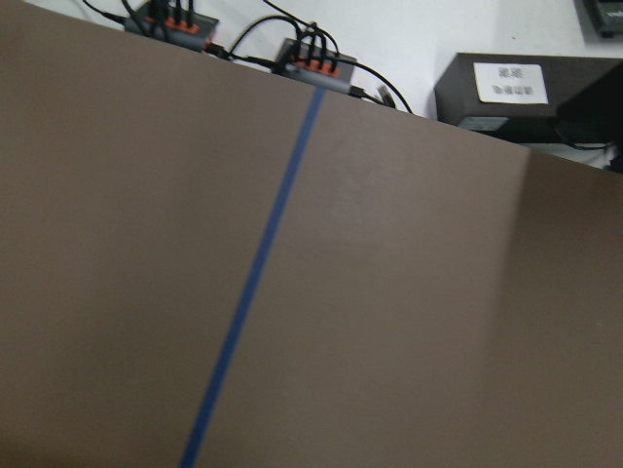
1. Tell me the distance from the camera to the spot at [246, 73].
Estimated at 409 mm.
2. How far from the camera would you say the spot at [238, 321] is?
It's 371 mm away.
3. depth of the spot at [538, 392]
Depth: 403 mm.
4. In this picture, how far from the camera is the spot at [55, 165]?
Roughly 368 mm.
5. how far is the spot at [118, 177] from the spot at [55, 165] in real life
It comes to 50 mm.
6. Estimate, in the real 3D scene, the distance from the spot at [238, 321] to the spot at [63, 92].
Just about 243 mm.
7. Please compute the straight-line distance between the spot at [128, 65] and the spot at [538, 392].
It's about 465 mm.
